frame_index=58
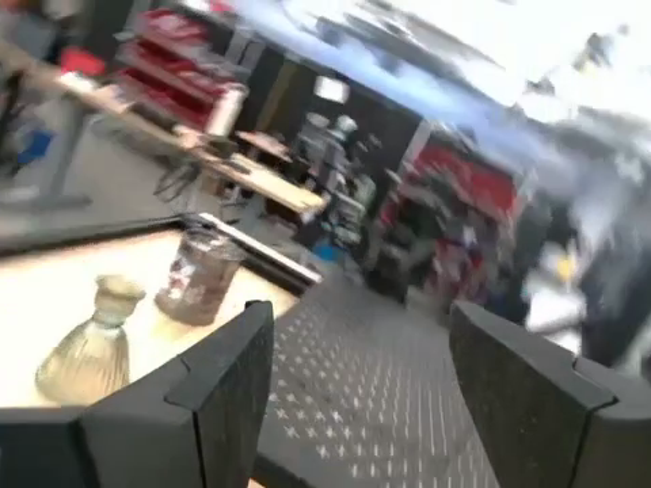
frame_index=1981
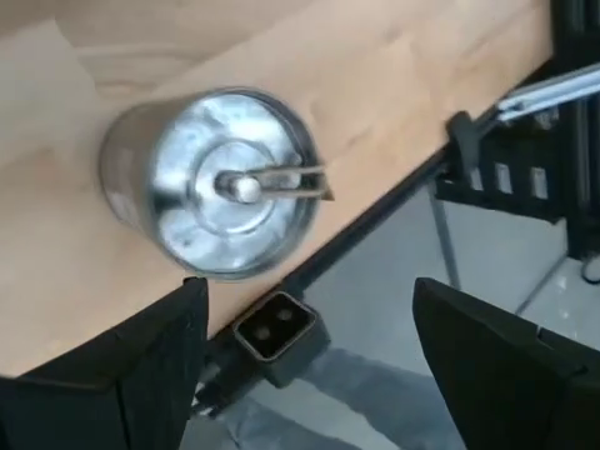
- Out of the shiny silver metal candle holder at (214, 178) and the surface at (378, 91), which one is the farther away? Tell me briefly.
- The surface at (378, 91), I'd say.
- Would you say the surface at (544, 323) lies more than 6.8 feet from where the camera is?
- yep
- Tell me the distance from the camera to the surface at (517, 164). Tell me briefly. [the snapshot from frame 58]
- About 13.4 feet.
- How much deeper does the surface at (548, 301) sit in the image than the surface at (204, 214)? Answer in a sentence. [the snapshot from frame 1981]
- It's 8.1 feet farther away.
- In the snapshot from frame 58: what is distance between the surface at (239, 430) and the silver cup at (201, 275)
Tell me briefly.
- roughly 1.4 feet
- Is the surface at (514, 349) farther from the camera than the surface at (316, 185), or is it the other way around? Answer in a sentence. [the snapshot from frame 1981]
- The more distant is the surface at (316, 185).
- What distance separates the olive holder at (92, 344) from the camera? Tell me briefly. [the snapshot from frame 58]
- Roughly 1.1 feet.
